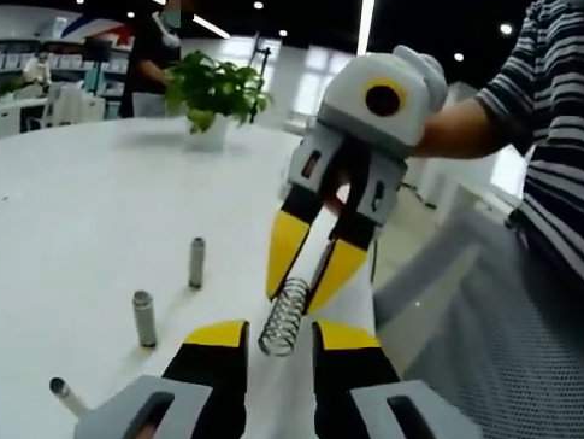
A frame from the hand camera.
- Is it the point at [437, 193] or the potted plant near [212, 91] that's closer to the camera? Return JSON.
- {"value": "potted plant near [212, 91]"}
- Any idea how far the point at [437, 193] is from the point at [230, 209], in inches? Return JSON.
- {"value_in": 180.0}
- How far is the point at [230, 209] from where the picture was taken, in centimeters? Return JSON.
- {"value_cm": 43.9}
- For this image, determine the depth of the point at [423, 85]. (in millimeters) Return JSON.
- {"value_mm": 133}
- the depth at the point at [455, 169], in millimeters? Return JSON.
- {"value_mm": 3623}
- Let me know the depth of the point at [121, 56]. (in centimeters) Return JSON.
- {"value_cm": 331.6}
